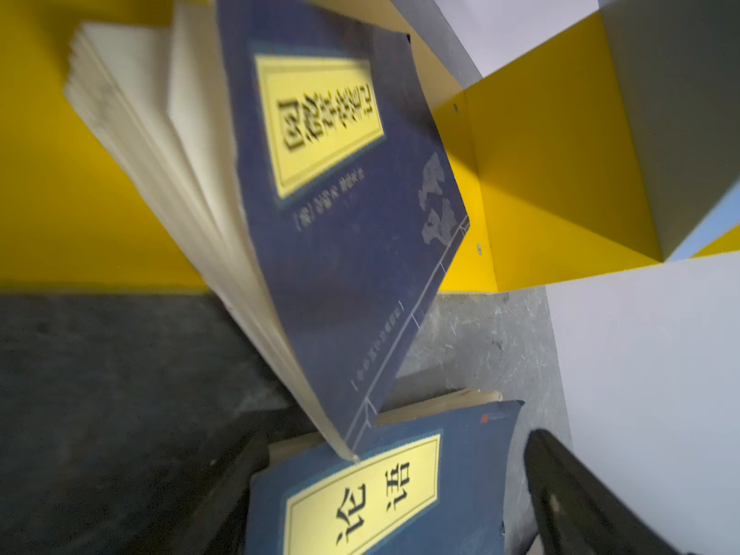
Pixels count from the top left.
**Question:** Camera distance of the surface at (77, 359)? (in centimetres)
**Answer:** 8.3

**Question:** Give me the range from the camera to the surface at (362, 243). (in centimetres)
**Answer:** 12.7

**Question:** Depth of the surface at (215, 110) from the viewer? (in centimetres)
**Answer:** 8.0

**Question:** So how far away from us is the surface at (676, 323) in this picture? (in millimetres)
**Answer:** 448

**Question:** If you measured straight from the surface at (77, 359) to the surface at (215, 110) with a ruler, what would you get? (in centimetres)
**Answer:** 6.8

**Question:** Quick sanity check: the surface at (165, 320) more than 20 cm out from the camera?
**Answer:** No.

